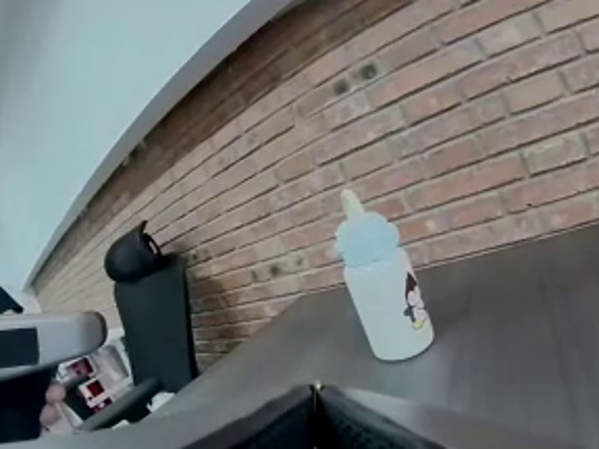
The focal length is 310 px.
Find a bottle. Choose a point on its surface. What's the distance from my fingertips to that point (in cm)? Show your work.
Where the fingertips would meet: pixel (308, 381), depth ≈ 10.7 cm
Bottle: pixel (379, 283), depth ≈ 36.0 cm
Forward = object depth − fingertip depth = 36.0 − 10.7 = 25.3 cm
Right of the fingertips ≈ 6.6 cm
Down from the fingertips ≈ 0.6 cm
Total distance = √(forward² + right² + down²) = √(25.3² + 6.6² + 0.6²) = 26.2 cm
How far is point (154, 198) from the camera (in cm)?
107.0
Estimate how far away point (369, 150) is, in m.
0.666
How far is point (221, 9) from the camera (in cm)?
58.5
